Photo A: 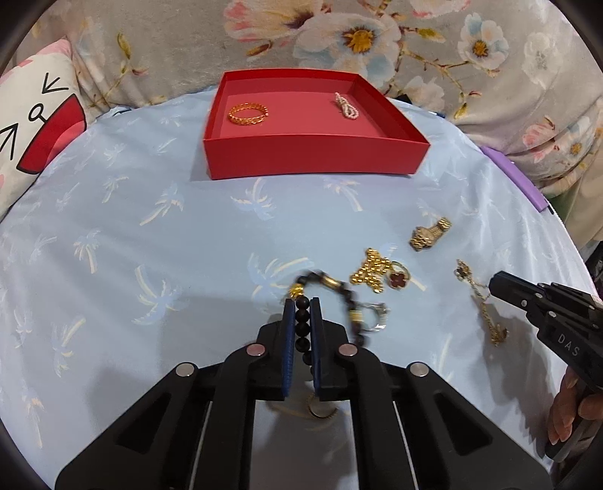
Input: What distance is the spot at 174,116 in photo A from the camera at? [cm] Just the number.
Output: 29.8
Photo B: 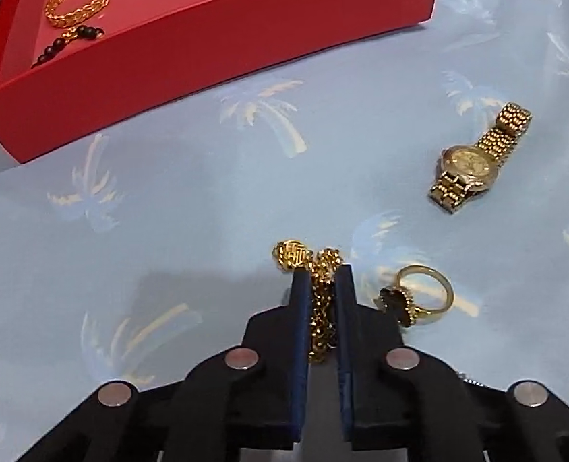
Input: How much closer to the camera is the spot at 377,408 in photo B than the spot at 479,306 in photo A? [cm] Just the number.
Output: 8.2
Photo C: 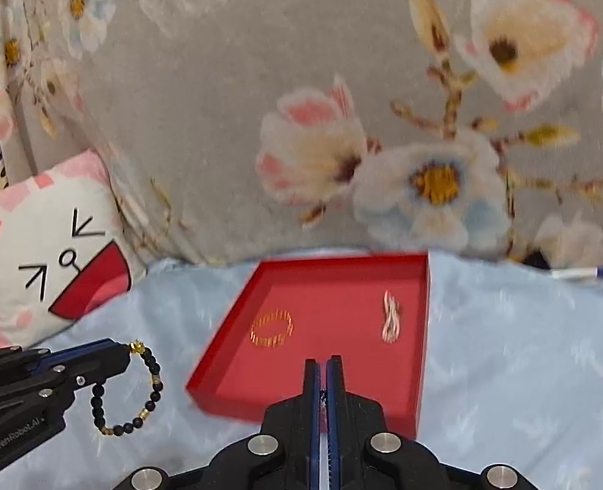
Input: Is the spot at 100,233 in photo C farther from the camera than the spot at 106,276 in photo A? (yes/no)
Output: Yes
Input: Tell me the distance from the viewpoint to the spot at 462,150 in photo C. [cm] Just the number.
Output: 43.0
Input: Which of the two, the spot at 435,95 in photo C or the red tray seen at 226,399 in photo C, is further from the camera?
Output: spot at 435,95 in photo C
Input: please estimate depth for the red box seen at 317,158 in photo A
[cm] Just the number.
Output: 21.7
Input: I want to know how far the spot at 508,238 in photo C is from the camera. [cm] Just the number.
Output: 48.3
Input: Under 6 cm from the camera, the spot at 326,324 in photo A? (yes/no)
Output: No
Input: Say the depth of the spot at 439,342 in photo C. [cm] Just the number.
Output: 40.7
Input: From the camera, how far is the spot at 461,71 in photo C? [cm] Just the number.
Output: 36.9
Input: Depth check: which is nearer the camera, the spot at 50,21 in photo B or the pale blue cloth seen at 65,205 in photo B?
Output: pale blue cloth seen at 65,205 in photo B
